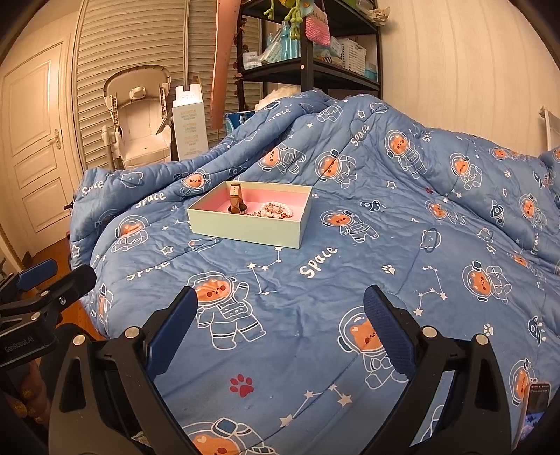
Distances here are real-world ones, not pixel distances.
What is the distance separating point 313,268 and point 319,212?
168mm

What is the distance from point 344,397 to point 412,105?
148.2 cm

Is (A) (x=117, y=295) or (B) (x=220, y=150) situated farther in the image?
(B) (x=220, y=150)

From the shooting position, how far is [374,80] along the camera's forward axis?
1.03 meters

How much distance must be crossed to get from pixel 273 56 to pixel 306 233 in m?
0.95

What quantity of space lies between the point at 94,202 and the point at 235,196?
1.055 ft

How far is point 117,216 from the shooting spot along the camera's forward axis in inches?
15.27

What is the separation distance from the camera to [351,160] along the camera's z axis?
0.48m

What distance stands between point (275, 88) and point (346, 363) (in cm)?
221.2

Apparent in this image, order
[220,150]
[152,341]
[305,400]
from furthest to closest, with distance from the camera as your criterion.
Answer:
[220,150] → [305,400] → [152,341]

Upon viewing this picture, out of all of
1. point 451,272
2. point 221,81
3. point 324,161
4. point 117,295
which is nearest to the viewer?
point 117,295

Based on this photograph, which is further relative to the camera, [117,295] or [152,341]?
[117,295]

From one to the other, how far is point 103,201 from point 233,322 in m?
0.39

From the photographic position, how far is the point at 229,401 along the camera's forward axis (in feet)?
0.43

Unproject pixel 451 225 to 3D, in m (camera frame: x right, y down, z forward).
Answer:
(0.388, 0.000, 0.371)

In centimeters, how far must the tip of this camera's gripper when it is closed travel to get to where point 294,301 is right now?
12.5

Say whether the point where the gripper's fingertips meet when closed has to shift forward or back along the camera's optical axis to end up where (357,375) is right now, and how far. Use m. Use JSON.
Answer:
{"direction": "forward", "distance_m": 0.026}

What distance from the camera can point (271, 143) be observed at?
22.39 inches

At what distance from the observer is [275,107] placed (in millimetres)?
599

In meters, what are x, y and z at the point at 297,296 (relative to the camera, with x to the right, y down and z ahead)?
(0.021, 0.085, 0.249)

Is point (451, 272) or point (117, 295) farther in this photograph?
point (451, 272)

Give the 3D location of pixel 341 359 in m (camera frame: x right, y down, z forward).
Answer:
(0.060, 0.129, 0.172)

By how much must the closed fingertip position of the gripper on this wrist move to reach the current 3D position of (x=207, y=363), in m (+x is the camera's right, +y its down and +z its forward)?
(-0.068, 0.091, 0.033)

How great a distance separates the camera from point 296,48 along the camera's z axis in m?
0.68

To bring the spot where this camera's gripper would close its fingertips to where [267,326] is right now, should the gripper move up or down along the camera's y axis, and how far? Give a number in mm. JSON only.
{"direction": "down", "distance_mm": 69}

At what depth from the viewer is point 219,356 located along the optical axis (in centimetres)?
17.0

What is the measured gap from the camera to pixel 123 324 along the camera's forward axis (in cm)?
18.7
